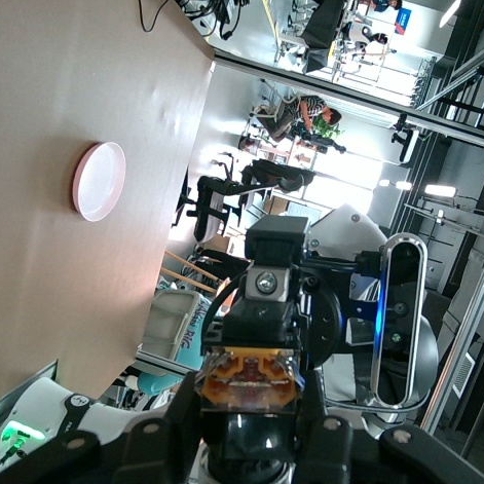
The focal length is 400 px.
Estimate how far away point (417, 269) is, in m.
0.22
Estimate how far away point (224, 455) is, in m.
0.13
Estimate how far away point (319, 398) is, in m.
0.14
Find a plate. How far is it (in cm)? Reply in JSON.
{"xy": [100, 176], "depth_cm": 87.1}
